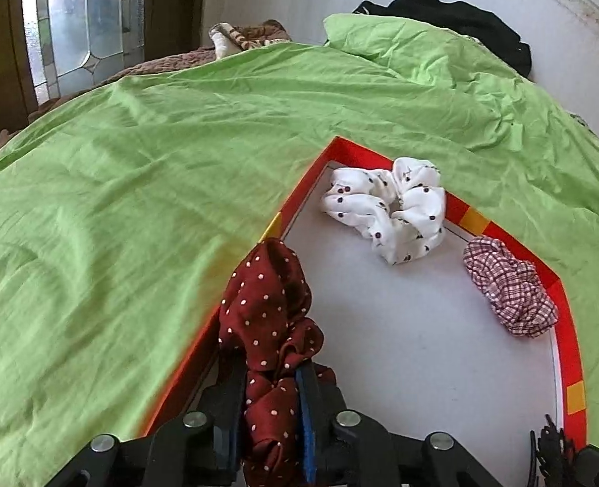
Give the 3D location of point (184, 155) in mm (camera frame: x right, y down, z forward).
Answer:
(-88, -70, 220)

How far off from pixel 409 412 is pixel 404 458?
0.078m

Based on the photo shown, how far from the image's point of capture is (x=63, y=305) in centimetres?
11.7

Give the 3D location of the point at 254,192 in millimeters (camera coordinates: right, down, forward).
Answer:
(-31, -36, 212)

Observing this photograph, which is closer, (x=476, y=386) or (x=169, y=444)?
(x=169, y=444)

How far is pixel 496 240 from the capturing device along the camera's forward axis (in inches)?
7.73

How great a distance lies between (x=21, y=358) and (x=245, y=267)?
0.124 meters

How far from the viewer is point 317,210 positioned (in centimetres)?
20.2

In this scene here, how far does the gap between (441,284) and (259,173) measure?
0.504ft

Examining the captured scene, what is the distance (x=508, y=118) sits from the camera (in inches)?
16.73

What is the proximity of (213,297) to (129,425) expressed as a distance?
72 millimetres

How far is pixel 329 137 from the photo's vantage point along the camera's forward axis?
28.8 centimetres

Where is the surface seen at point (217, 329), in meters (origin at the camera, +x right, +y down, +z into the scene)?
(-0.033, 0.034, 0.115)

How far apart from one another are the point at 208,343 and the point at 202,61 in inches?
21.27

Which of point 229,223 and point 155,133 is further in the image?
point 155,133

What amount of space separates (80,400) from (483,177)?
47.9 cm

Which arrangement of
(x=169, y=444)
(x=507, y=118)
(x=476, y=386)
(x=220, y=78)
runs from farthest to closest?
1. (x=507, y=118)
2. (x=220, y=78)
3. (x=476, y=386)
4. (x=169, y=444)

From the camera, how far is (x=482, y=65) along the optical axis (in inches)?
17.52

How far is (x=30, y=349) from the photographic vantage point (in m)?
0.098

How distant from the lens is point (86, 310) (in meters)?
0.119

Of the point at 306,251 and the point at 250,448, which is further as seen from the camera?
the point at 306,251

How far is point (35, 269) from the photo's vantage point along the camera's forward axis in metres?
0.127

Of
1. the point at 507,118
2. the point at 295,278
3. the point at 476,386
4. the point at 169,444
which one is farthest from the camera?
the point at 507,118
